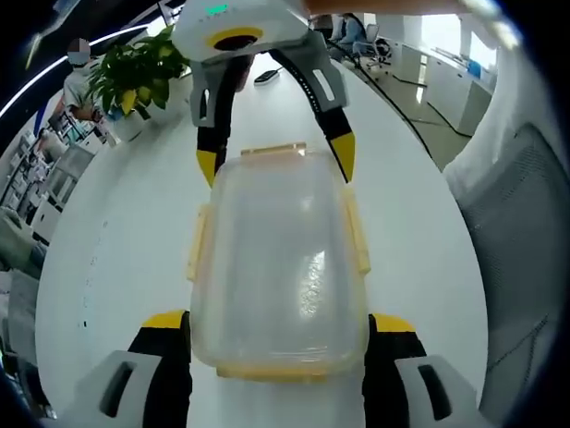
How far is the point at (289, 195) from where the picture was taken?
148 mm

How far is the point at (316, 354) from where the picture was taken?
83 mm

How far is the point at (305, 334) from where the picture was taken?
92 mm

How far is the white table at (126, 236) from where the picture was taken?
246 mm

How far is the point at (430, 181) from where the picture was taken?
216 mm

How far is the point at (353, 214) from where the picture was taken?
125 mm

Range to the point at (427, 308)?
136 mm

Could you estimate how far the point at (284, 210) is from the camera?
142 mm

